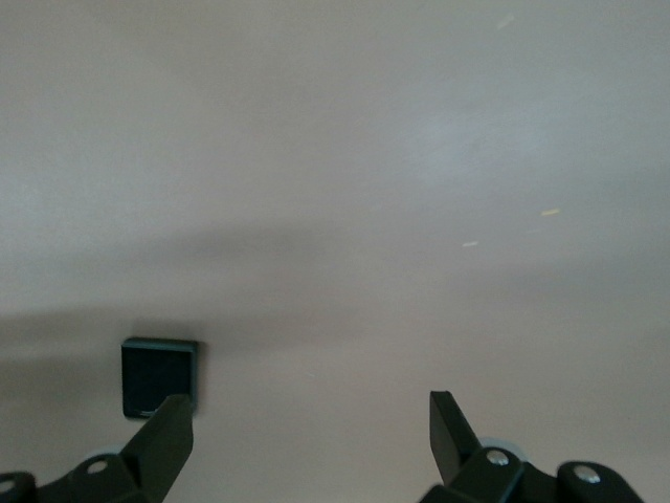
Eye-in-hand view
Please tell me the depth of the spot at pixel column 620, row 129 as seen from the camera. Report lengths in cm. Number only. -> 37.4
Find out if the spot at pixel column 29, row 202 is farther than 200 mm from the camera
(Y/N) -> Y
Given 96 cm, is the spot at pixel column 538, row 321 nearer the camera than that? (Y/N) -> Y
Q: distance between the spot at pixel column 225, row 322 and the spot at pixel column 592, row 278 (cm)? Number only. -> 36.5
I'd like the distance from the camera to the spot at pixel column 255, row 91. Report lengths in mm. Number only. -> 371
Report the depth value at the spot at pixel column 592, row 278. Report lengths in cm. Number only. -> 39.5
